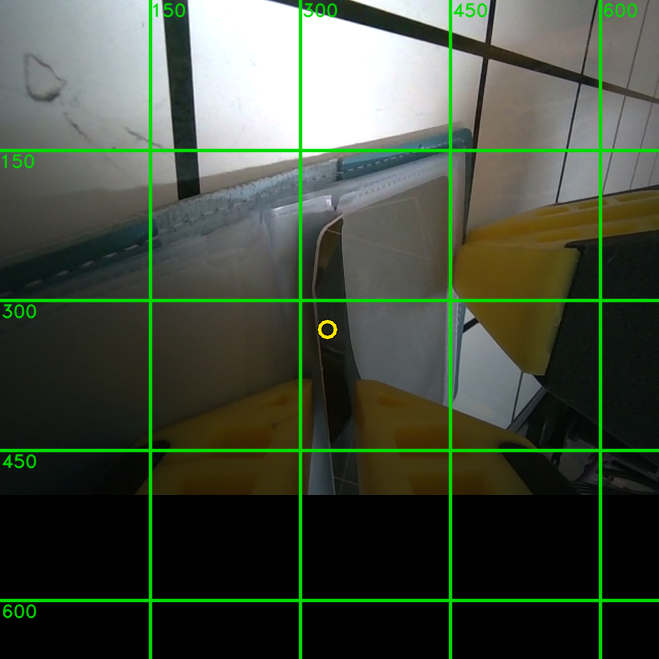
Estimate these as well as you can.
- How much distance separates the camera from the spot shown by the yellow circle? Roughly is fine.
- Approximately 9 cm
